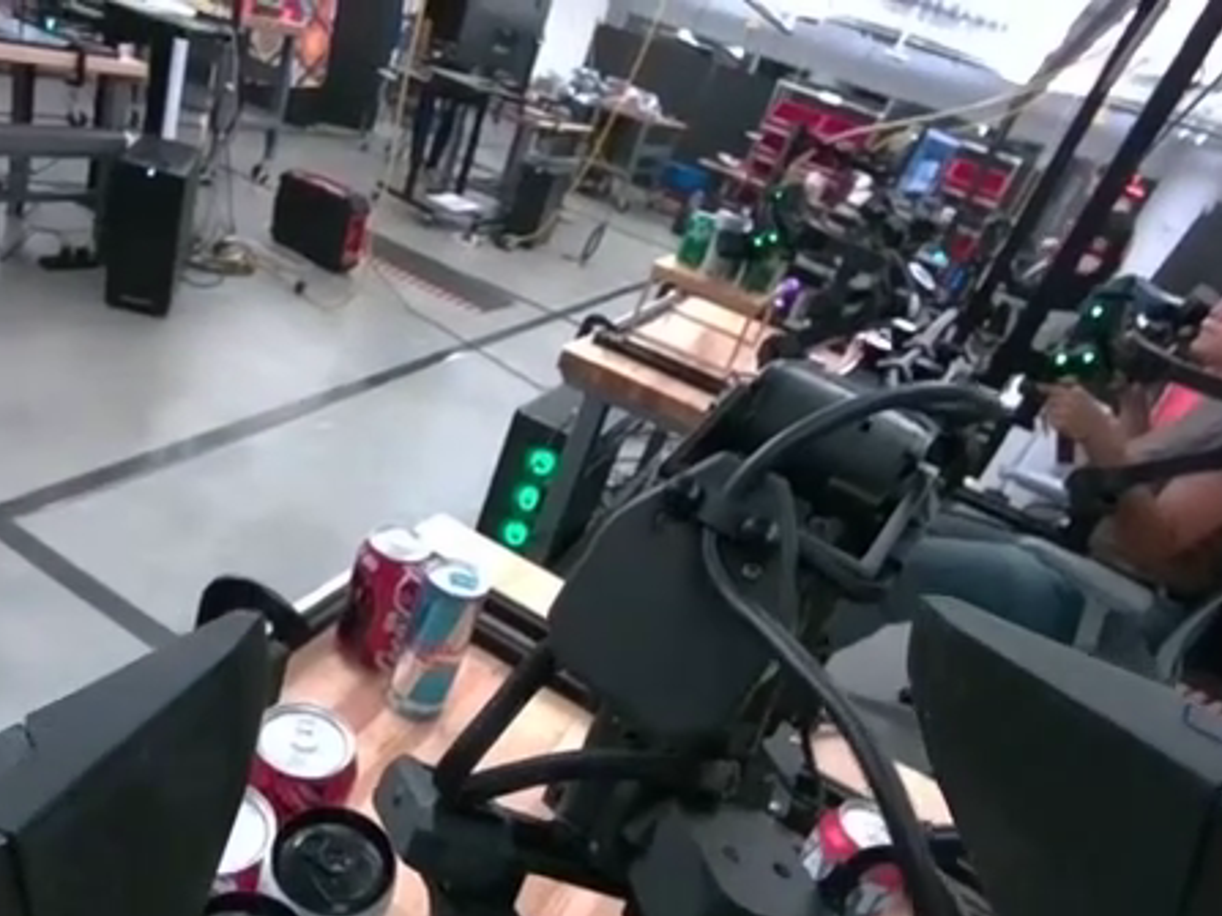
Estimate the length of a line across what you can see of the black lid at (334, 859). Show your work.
Real size ≈ 4.6 cm
Opposite edges: (334, 810), (334, 914)
Size in the image = 914 − 810 = 104 px
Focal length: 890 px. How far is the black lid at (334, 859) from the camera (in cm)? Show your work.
Distance from the camera = focal length × real size / size in the image = 890 × 4.6 / 104 = 39.4 cm
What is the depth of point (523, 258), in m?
5.748
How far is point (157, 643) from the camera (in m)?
1.972
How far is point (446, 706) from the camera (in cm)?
77.8
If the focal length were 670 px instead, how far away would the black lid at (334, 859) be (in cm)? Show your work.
Distance from the camera = focal length × real size / size in the image = 670 × 4.6 / 104 = 29.6 cm
